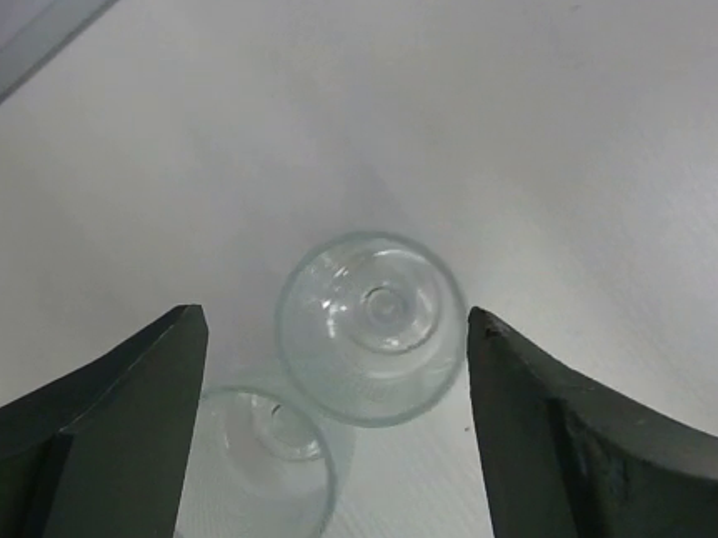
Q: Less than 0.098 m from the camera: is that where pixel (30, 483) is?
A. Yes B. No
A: A
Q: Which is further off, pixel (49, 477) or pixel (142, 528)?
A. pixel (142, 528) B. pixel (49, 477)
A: A
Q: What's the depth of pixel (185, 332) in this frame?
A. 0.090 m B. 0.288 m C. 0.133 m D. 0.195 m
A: C
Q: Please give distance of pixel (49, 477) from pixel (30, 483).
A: 0.004 m.
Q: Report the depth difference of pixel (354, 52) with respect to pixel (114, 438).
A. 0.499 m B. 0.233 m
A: B
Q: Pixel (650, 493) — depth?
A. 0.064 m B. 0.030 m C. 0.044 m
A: A
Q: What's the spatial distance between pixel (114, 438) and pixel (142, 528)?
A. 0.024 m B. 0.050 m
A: A
